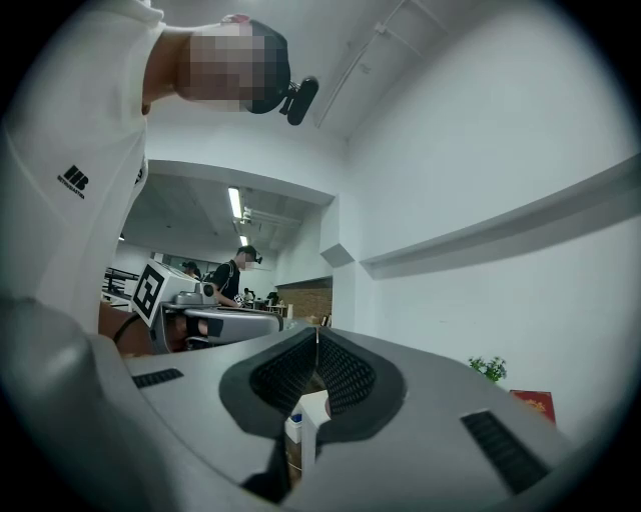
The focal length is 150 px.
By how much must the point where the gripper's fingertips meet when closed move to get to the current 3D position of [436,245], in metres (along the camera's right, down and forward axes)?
(0.705, -0.092, 0.662)

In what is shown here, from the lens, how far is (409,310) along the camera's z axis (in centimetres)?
87.2

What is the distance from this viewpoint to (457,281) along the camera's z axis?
0.628 m

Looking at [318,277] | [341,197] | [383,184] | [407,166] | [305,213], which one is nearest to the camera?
[407,166]

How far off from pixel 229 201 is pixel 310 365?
373.2 centimetres

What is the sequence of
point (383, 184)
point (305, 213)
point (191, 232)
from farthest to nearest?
point (191, 232) → point (305, 213) → point (383, 184)

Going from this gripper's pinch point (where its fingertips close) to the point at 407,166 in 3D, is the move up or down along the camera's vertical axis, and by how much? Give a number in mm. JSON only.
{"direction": "up", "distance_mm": 663}

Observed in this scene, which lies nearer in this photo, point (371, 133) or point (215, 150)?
point (215, 150)

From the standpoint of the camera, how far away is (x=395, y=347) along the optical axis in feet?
0.247

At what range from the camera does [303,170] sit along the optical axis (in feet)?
4.596

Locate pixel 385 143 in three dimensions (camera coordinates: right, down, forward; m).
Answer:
(0.599, -0.995, 1.135)

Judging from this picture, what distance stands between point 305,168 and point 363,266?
3.670ft

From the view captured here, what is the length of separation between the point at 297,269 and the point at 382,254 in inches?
83.78

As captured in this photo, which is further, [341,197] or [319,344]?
[341,197]

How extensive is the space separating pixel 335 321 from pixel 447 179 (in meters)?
1.422

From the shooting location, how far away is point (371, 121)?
1.366 m

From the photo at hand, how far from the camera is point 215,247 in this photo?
439.4 centimetres

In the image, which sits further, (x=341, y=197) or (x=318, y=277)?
(x=318, y=277)

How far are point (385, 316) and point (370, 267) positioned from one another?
17.31 inches

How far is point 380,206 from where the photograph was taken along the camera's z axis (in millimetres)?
1120

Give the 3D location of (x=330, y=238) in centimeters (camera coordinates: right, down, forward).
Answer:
(9.8, -12.8, 140.7)

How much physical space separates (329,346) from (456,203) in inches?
35.07

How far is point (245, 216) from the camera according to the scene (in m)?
3.310

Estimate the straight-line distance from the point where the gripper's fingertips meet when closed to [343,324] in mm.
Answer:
1317

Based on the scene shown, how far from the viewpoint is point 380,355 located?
0.068 m

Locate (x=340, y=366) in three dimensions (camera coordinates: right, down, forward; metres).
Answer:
(0.012, 0.070, 0.078)

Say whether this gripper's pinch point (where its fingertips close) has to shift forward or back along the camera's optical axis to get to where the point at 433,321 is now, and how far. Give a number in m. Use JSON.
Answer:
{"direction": "forward", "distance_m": 0.598}
